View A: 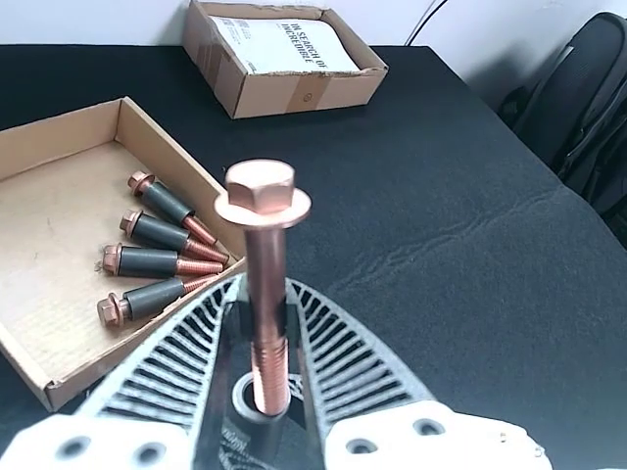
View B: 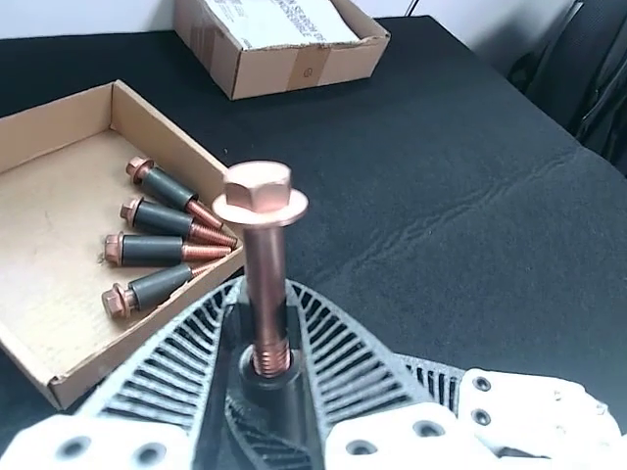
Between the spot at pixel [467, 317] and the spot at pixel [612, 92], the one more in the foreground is the spot at pixel [467, 317].
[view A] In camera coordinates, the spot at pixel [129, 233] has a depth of 11 inches.
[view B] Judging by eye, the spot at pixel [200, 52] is 16 inches from the camera.
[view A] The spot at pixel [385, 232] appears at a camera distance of 16 inches.
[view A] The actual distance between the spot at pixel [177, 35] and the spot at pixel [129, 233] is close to 10 inches.
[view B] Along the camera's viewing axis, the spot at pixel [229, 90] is 16 inches out.
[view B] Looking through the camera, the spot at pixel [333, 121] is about 17 inches away.
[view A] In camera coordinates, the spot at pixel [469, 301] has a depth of 16 inches.
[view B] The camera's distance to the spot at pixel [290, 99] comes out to 17 inches.
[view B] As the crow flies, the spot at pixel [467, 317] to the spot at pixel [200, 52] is 13 inches.
